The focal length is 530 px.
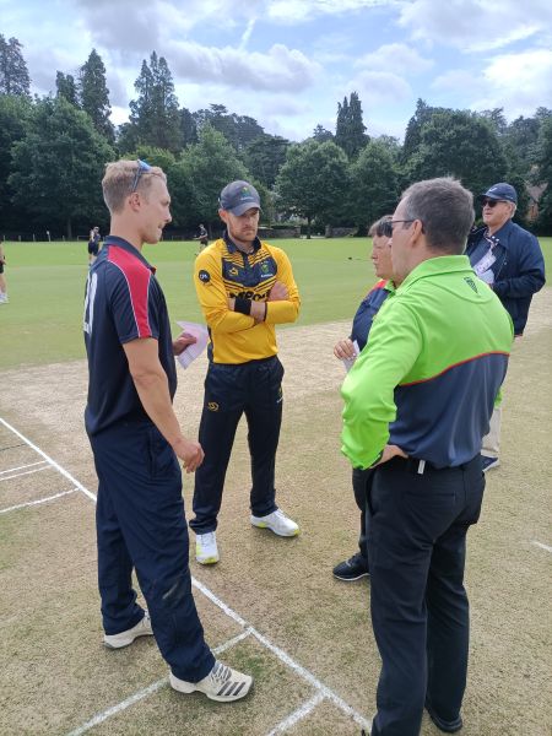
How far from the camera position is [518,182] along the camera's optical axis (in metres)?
61.7

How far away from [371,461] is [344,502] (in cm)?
279

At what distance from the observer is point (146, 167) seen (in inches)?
101

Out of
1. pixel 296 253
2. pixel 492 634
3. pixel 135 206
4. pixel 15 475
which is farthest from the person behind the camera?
pixel 296 253

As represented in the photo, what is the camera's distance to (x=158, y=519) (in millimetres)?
2594

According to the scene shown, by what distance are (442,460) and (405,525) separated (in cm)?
30

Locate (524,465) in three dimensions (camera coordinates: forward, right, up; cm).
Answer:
(534, 249, -98)

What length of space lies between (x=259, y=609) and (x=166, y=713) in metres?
0.85

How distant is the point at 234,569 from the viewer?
3.71m

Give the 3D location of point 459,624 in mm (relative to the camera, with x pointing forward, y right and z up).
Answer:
(2432, 838, -1174)

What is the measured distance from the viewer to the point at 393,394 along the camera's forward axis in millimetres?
1932

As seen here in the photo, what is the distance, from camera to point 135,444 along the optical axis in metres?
2.57

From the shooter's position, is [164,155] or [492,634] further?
[164,155]

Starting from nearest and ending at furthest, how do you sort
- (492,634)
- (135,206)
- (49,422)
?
(135,206) < (492,634) < (49,422)

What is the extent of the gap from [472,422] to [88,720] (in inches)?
89.6

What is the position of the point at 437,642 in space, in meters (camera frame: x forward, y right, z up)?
(2.47, 0.75, -1.27)

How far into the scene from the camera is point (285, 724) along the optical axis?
2.53 metres

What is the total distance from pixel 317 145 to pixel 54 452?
7687 centimetres

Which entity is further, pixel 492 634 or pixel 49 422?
pixel 49 422

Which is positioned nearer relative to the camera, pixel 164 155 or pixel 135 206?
pixel 135 206

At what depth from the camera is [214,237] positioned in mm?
65688

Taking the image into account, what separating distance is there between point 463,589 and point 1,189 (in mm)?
70181

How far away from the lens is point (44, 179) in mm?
59312
